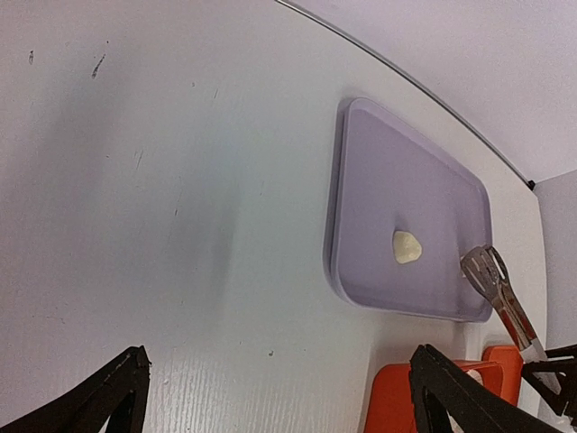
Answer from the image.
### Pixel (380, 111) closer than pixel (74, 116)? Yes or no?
no

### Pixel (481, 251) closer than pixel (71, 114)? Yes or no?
no

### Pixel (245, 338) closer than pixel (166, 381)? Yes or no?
no

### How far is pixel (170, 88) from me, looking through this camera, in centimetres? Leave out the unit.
22.4

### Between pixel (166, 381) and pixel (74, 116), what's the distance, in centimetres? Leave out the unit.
19.5

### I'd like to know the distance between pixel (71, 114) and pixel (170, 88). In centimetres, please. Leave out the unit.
8.2

